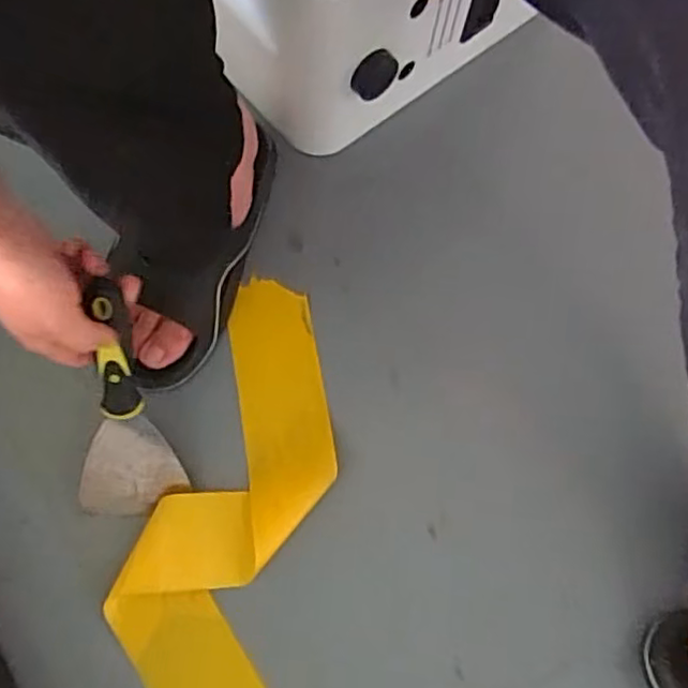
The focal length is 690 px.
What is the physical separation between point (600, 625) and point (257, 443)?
1.042 feet

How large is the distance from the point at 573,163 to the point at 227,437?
1.359ft

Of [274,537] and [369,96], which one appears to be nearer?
[274,537]

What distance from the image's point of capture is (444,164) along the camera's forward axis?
695 millimetres

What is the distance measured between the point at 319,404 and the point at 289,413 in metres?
0.028

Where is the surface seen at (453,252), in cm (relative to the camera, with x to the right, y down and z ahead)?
(10.8, -9.0, 67.5)

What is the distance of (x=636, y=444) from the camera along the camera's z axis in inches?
23.52

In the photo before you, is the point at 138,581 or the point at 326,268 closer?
the point at 138,581

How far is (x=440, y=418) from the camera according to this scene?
0.634m

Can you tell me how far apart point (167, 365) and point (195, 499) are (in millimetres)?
116

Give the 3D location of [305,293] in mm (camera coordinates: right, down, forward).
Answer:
(-36, -48, 652)

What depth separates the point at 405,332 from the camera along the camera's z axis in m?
0.655

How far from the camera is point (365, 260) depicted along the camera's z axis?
67.1 centimetres

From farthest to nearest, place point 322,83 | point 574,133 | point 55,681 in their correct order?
point 574,133
point 322,83
point 55,681

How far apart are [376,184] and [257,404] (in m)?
0.253

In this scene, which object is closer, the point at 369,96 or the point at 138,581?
the point at 138,581

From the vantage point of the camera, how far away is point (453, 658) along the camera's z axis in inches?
22.00

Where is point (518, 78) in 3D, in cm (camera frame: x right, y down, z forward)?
(17.5, -26.6, 69.2)

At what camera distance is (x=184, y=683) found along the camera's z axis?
54.5 cm

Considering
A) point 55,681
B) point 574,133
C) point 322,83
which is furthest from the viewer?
point 574,133

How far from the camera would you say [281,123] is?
2.210 ft

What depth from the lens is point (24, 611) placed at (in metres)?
0.550

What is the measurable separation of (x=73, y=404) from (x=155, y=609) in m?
0.200
